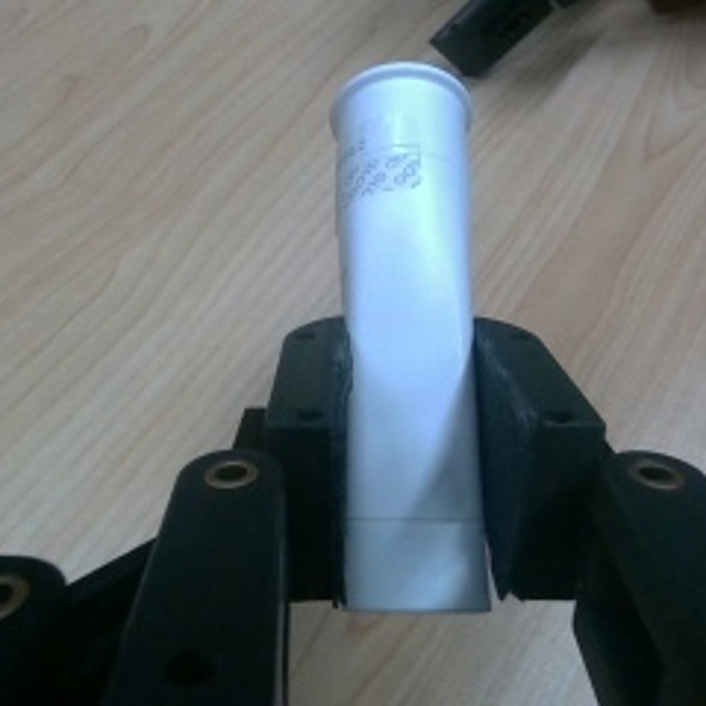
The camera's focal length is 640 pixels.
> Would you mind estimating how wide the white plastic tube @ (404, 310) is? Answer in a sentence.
For the white plastic tube @ (404, 310), the width is 0.7 inches.
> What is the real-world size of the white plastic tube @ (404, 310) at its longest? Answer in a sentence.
The longest side of the white plastic tube @ (404, 310) is approximately 3.4 inches.
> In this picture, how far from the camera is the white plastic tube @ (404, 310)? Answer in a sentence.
The camera sees the white plastic tube @ (404, 310) at a depth of 3.8 inches.
